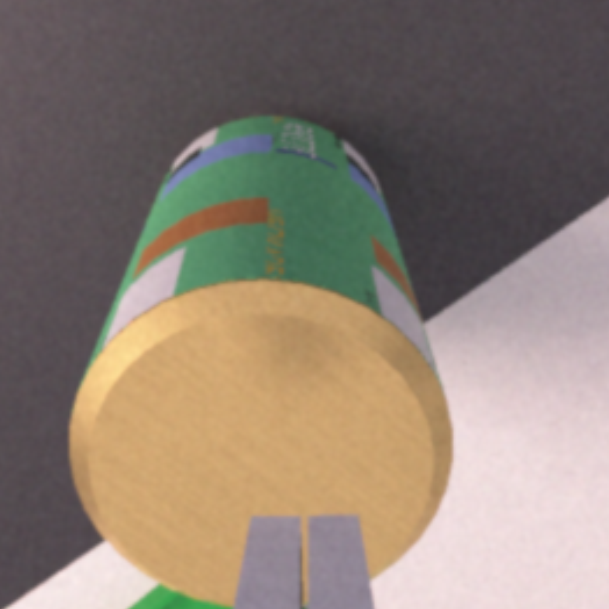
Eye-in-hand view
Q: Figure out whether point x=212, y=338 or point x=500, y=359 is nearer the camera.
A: point x=212, y=338
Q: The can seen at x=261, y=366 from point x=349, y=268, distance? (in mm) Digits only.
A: 25
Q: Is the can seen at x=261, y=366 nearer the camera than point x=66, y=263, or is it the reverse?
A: can seen at x=261, y=366
